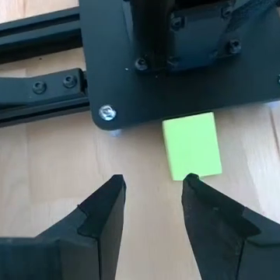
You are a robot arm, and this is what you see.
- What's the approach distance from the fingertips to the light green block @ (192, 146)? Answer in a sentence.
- Counting only the direction the gripper points, the light green block @ (192, 146) is ahead of the jaw tips by 1.7 inches.
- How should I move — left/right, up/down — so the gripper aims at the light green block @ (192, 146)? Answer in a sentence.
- To face the light green block @ (192, 146) head-on, the hand should translate 1.2 inches to the right and 0.1 inches up.
